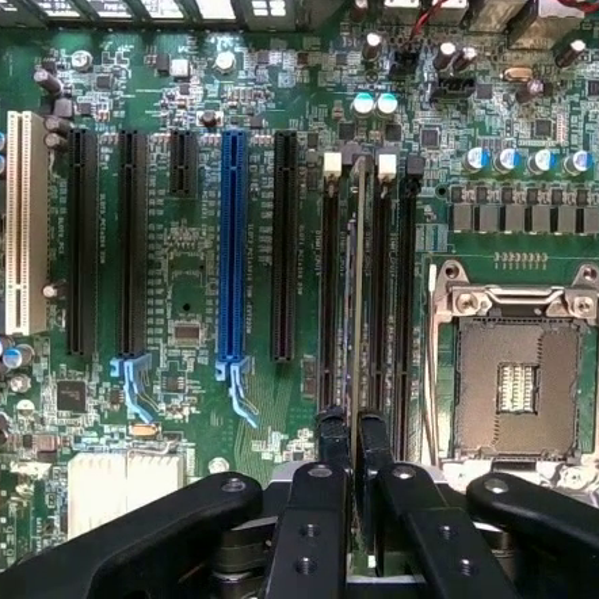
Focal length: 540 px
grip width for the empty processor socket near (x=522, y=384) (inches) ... 2
